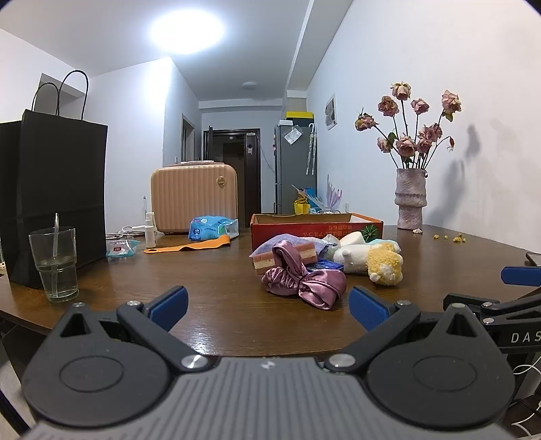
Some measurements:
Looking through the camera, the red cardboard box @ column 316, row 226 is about 57.9 centimeters away.
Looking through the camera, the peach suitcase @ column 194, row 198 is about 82.7 centimeters away.
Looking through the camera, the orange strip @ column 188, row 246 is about 62.8 centimeters away.
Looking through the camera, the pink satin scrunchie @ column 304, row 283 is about 32.4 centimeters away.
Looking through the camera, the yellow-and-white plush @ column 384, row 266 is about 35.2 centimeters away.
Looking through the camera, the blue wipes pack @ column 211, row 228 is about 73.0 centimeters away.
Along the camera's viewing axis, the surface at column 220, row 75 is 340.3 centimeters out.
